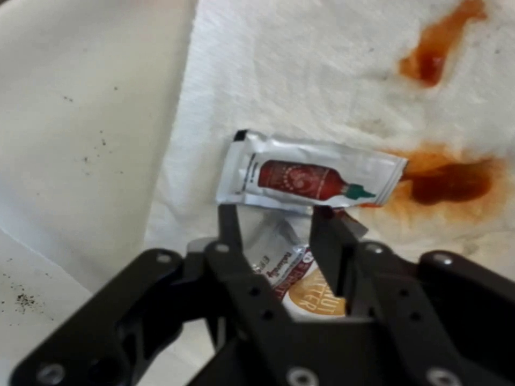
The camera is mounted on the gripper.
1. What length does the pale plastic packet located at (x=291, y=175) have?
0.077 m
2. What's the depth to the pale plastic packet located at (x=291, y=175)?
0.172 m
